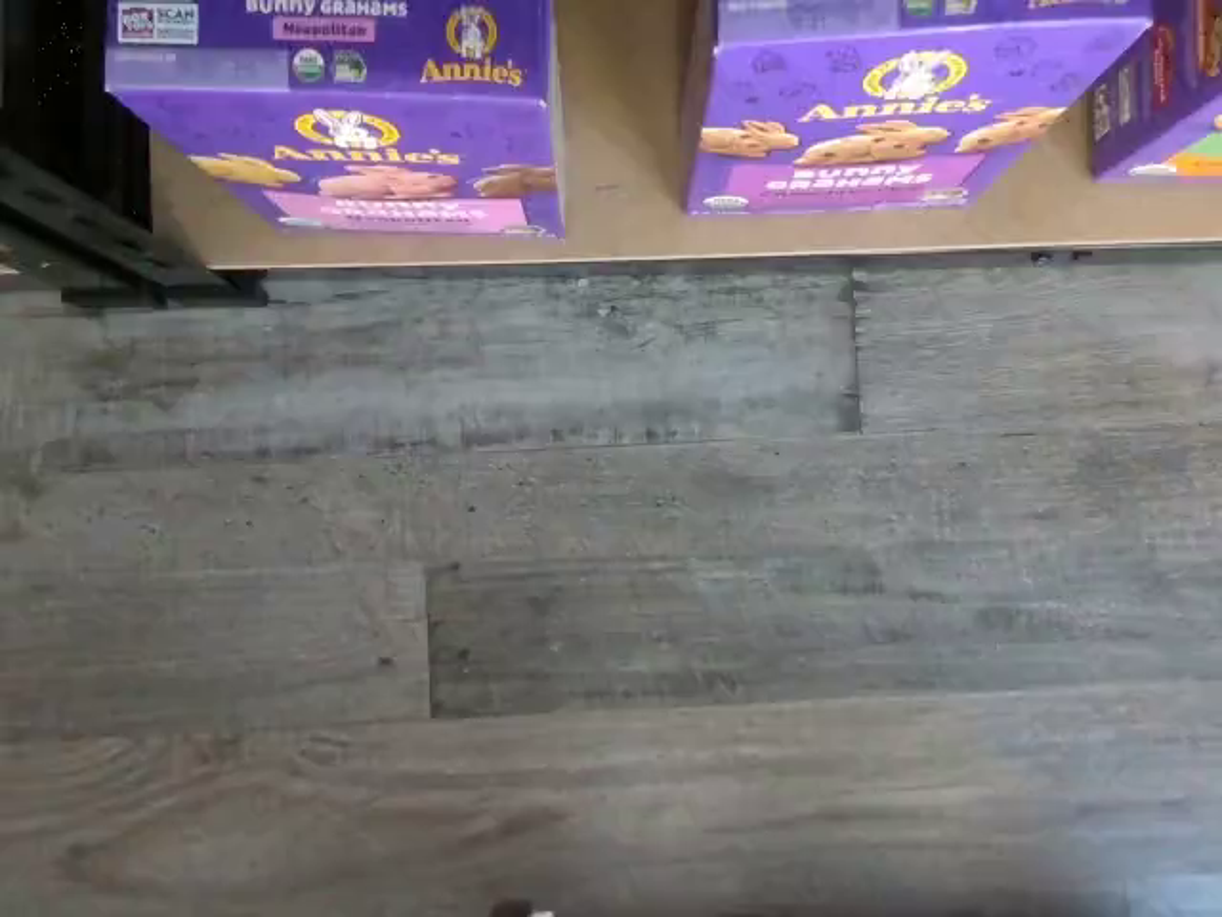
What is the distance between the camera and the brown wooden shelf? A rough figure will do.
0.56 m
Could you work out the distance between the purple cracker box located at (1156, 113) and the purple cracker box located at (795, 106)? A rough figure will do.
0.19 m
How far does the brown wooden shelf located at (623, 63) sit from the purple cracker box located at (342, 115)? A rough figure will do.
0.22 m
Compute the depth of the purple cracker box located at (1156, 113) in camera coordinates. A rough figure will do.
0.49 m
